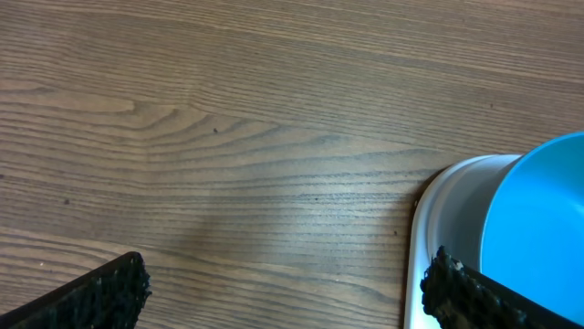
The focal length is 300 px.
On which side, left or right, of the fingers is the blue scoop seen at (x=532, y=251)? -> It's right for the blue scoop seen at (x=532, y=251).
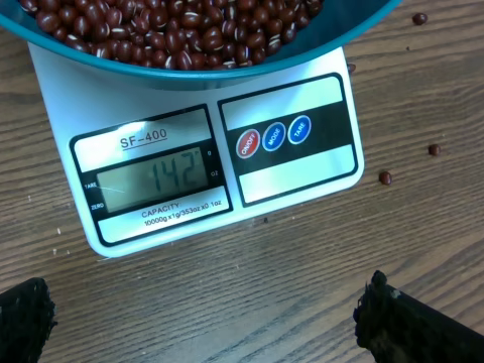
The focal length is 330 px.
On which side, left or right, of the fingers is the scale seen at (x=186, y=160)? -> It's left for the scale seen at (x=186, y=160).
